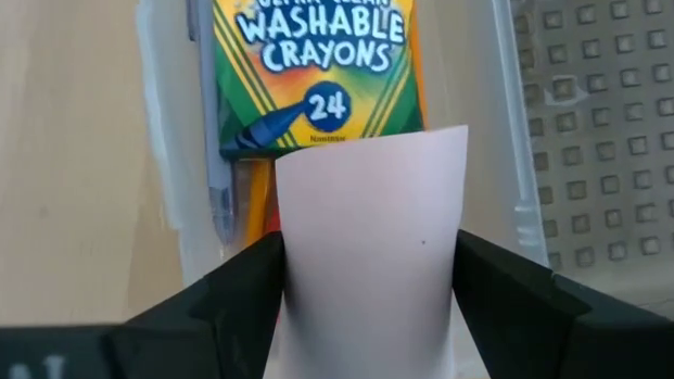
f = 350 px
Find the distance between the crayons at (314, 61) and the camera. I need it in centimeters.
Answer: Close to 11.4 cm.
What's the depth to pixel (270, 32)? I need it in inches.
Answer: Approximately 4.4 in.
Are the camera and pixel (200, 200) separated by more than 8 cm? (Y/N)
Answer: Y
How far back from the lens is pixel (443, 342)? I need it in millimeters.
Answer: 95 mm.
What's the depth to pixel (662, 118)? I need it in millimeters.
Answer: I'd estimate 195 mm.
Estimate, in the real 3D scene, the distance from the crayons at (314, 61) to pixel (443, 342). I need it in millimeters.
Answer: I'd say 93 mm.
